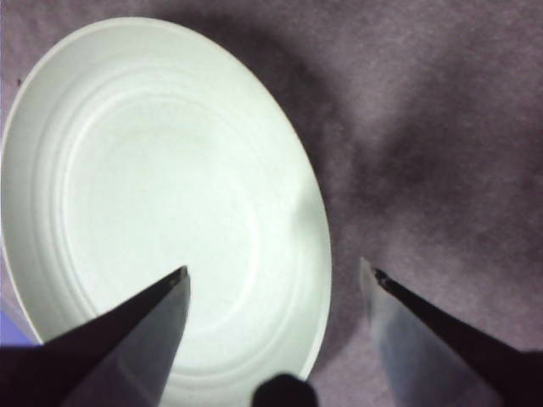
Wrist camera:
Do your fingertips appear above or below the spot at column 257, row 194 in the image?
The fingertips appear below the spot at column 257, row 194 in the image.
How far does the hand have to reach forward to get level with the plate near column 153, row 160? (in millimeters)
It's 78 mm.
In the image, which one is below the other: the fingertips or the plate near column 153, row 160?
The fingertips appear below the plate near column 153, row 160 in the image.
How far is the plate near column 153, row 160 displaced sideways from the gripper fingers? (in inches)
Roughly 2.5 in left for the plate near column 153, row 160.
